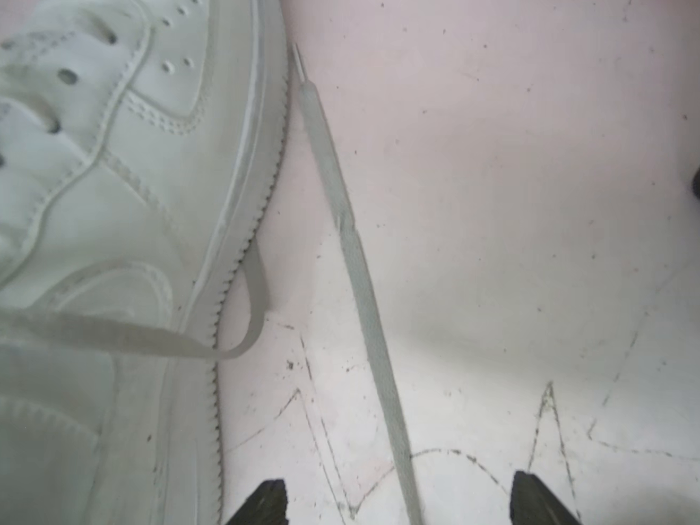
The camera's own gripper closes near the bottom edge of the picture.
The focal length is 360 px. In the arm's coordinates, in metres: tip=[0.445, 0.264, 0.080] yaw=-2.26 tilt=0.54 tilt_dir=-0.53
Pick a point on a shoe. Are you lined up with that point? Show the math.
Shoe: pixel (77, 213)
Spot straight below the gripper: (410, 429)
Gap right in the image ~ -0.080 m
Gap up in the image ~ 0.069 m
Image right, in the arm's axes = (cos(yaw), sin(yaw)) = (cos(-2.26), sin(-2.26)) = (-0.636, -0.772)
Image up, in the arm's axes = (-sin(yaw), cos(yaw)) = (0.772, -0.636)
Move = gap right * image right + gap up * image up = -0.080 * (-0.636, -0.772) + 0.069 * (0.772, -0.636) = (0.104, 0.018) m
Target = tip + move = (0.445, 0.264) + (0.104, 0.018) = (0.549, 0.282) m
Length of the move = sqrt(0.104**2 + 0.018**2) = 0.106 m
Lined up (within 0.02 m)? 0.106 >= 0.02, so no
